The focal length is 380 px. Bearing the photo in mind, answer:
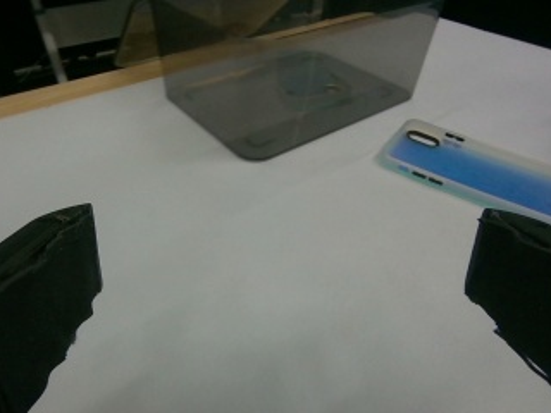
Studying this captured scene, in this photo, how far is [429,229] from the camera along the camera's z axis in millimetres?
265

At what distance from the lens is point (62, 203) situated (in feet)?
0.858

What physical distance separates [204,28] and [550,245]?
0.267m

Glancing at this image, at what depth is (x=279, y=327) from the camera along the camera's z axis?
7.93 inches

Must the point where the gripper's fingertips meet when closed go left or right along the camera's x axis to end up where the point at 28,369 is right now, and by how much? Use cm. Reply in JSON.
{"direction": "left", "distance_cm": 4.3}

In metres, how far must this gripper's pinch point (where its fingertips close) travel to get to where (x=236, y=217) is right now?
0.150

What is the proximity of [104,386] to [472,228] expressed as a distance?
0.815 ft

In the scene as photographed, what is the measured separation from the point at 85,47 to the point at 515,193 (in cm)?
175.7

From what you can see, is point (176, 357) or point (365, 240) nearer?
point (176, 357)

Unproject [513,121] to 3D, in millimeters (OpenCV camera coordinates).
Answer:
(235, -85, 387)

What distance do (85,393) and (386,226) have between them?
206 millimetres

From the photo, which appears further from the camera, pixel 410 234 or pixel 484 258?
pixel 410 234

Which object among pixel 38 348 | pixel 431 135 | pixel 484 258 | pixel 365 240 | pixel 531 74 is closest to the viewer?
pixel 38 348

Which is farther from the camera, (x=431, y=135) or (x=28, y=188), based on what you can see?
(x=431, y=135)

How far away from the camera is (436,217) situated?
274 mm

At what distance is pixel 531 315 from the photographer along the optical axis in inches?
2.99

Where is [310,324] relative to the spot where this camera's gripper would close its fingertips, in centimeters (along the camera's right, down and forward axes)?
(1.8, 5.6, 9.1)

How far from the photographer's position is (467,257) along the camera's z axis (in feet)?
0.815

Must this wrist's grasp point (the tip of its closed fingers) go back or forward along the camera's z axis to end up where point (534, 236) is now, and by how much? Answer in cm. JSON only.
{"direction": "back", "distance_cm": 3.7}

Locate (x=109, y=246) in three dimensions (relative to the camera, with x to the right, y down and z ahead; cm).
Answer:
(-10.8, 2.6, 23.5)

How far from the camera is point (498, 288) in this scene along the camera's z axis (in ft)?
0.273

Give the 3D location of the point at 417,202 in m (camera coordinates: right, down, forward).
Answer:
(0.105, -0.003, 0.285)

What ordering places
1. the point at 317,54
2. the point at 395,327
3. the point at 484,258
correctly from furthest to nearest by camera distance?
the point at 317,54, the point at 395,327, the point at 484,258

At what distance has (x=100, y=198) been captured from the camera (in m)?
0.268

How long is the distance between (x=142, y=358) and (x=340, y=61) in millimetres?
254

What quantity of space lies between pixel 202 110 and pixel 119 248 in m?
0.152

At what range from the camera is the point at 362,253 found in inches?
9.63
